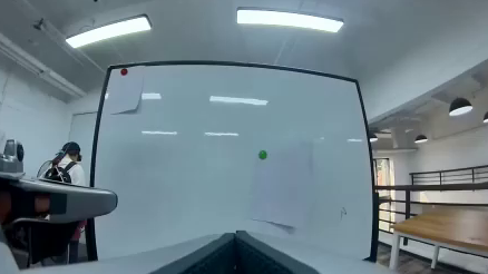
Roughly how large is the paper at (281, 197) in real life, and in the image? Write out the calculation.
Real size ≈ 26.8 cm
Opposite edges: (281, 149), (281, 224)
Apparent size = 224 − 149 = 75 px
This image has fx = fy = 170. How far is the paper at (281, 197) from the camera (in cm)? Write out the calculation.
Depth = focal length × real size ÷ apparent size = 170 × 26.8 ÷ 75 = 60.7 cm
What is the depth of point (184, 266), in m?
0.06
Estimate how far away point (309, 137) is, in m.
0.63
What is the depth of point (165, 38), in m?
2.29
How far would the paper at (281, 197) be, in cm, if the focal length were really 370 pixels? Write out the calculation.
Depth = focal length × real size ÷ apparent size = 370 × 26.8 ÷ 75 = 132.2 cm
